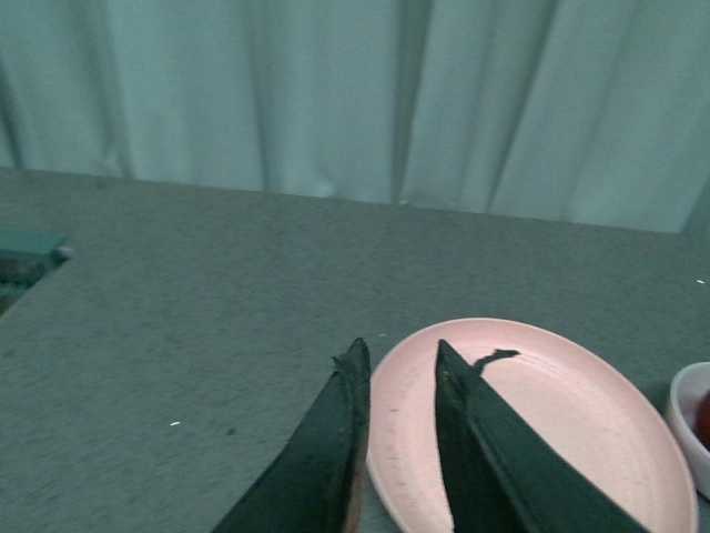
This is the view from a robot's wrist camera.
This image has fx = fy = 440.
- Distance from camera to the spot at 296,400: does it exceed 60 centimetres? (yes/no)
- No.
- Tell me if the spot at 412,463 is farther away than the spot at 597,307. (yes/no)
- No.
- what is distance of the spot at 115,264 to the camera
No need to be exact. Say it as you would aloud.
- Fifty centimetres.
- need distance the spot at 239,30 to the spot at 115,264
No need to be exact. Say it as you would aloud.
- Thirty-one centimetres.
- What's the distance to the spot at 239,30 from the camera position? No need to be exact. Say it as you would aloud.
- Fifty-three centimetres.
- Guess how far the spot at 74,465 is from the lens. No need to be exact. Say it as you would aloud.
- Thirty-one centimetres.
